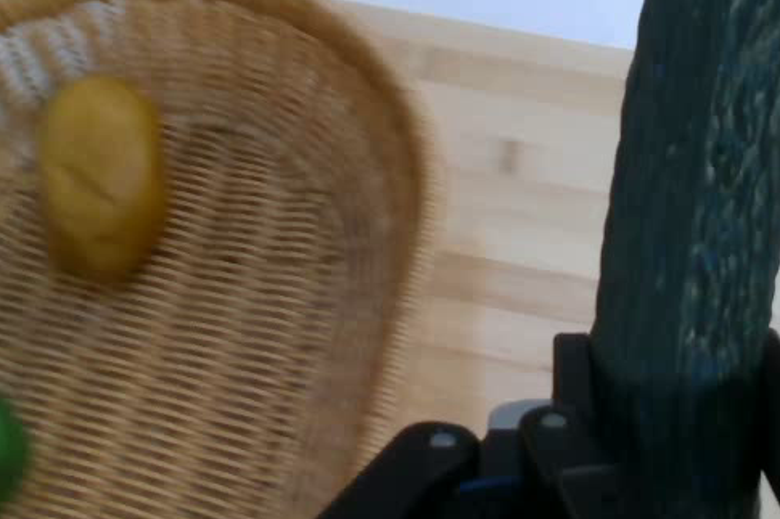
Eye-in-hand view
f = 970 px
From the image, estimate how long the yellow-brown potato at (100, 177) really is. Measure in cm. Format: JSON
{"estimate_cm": 9.0}
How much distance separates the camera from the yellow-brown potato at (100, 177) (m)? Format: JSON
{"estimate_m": 0.408}
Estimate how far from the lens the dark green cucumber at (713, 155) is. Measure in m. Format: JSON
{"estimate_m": 0.152}
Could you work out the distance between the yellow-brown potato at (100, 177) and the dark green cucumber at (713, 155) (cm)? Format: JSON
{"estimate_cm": 32.2}
